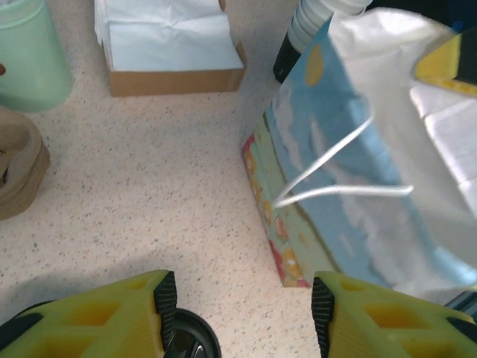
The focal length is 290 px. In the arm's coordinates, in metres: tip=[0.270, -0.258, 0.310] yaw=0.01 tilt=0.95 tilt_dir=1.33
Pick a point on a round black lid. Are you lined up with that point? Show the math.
Round black lid: pixel (186, 339)
Going straight down, the gripper lands at: (165, 304)
Error right in the image ≈ 0.011 m
Error up in the image ≈ -0.029 m
Image right, in the arm's axes = (cos(yaw), sin(yaw)) = (cos(0.01), sin(0.01)) = (1.000, 0.010)
Image up, in the arm's axes = (-sin(yaw), cos(yaw)) = (-0.010, 1.000)
Move = error right × image right + error up × image up = 0.011 × (1.000, 0.010) + (-0.029) × (-0.010, 1.000) = (0.011, -0.029) m
Goal = tip + move = (0.270, -0.258) + (0.011, -0.029) = (0.281, -0.287) m
Distance to move = √(0.011² + (-0.029)²) = 0.031 m
Lined up (within 0.02 m)? 0.031 ≥ 0.02, so no
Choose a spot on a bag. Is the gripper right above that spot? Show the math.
Bag: pixel (358, 171)
Going straight down, the gripper lands at: (165, 304)
Error right in the image ≈ 0.107 m
Error up in the image ≈ 0.084 m
Image right, in the arm's axes = (cos(yaw), sin(yaw)) = (cos(0.01), sin(0.01)) = (1.000, 0.010)
Image up, in the arm's axes = (-sin(yaw), cos(yaw)) = (-0.010, 1.000)
Move = error right × image right + error up × image up = 0.107 × (1.000, 0.010) + 0.084 × (-0.010, 1.000) = (0.106, 0.085) m
Goal = tip + move = (0.270, -0.258) + (0.106, 0.085) = (0.376, -0.173) m
Distance to move = √(0.106² + 0.085²) = 0.136 m
Lined up (within 0.02 m)? 0.136 ≥ 0.02, so no
